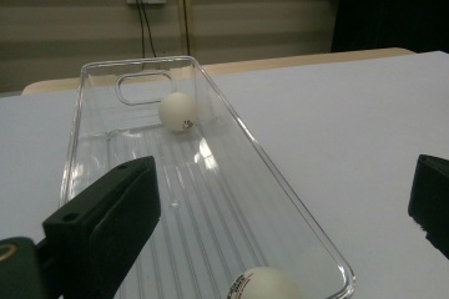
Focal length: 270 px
Is the ping-pong ball at (176, 109)'s width under 3 in?

yes

Guess how far the ping-pong ball at (176, 109) is from the lens. A rough figure will do. Reply in plain English.

Estimated at 11 in.

